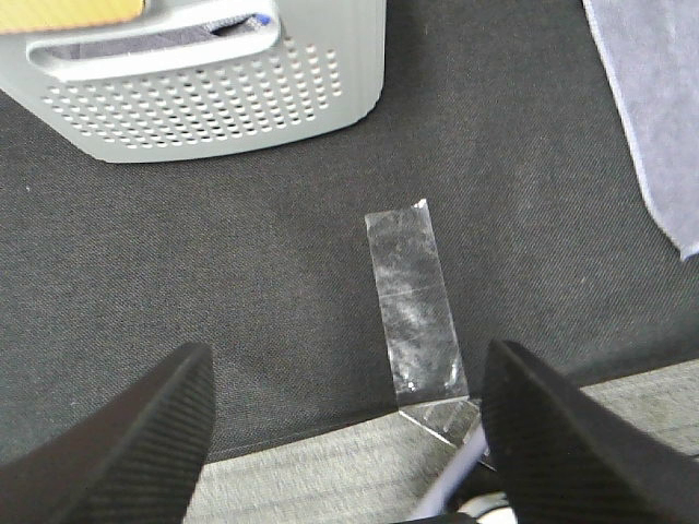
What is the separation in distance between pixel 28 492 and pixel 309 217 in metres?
0.32

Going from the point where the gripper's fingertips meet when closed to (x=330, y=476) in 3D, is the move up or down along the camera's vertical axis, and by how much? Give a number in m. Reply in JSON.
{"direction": "down", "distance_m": 0.113}

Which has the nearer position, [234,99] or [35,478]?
[35,478]

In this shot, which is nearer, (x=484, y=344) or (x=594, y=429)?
(x=594, y=429)

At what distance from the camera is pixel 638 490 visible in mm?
65

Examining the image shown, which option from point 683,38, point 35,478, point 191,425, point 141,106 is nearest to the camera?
point 35,478

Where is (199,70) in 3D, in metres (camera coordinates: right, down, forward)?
(-0.081, -0.092, 0.296)

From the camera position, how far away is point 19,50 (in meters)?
0.26

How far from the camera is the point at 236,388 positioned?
0.35m

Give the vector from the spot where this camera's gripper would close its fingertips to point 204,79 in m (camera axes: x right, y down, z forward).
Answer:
(-0.079, -0.120, 0.179)

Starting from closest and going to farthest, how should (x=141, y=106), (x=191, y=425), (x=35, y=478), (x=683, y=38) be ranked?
1. (x=35, y=478)
2. (x=191, y=425)
3. (x=141, y=106)
4. (x=683, y=38)

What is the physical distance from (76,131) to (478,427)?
0.31 meters

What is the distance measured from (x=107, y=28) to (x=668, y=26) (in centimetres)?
38.6

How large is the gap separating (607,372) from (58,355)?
0.36 metres

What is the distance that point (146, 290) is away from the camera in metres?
0.37

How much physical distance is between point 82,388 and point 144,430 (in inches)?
12.54

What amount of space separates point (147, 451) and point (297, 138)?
1.046ft

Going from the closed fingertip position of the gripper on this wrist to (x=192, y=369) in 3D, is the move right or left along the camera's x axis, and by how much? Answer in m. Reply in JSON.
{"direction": "left", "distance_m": 0.029}

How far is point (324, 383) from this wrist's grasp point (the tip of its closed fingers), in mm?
235

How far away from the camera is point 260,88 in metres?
0.32

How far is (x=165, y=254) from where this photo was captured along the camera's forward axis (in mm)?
381

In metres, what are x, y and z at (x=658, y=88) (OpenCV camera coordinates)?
(0.222, -0.107, 0.389)

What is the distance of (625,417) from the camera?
330mm

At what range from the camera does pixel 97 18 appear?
0.23 m

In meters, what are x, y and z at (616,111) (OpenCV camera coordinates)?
(0.192, -0.090, 0.388)

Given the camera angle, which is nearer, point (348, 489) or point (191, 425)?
point (191, 425)

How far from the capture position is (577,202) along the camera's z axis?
37.0 centimetres
